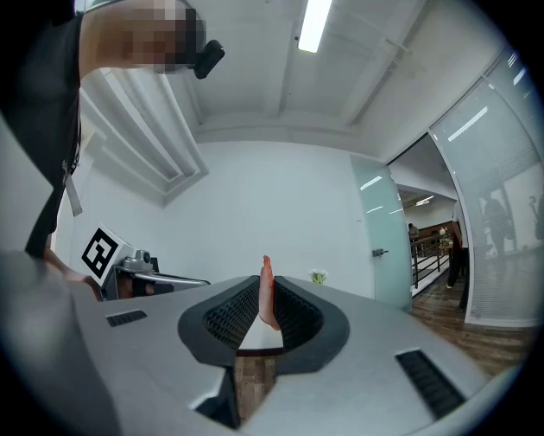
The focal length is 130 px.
the small orange-red shrimp at column 266, row 295 distance from viewpoint (feet): 0.3
dist point column 225, row 149 to point column 310, row 288 (feet): 5.9
depth reading for point column 202, row 228 (feet): 4.1
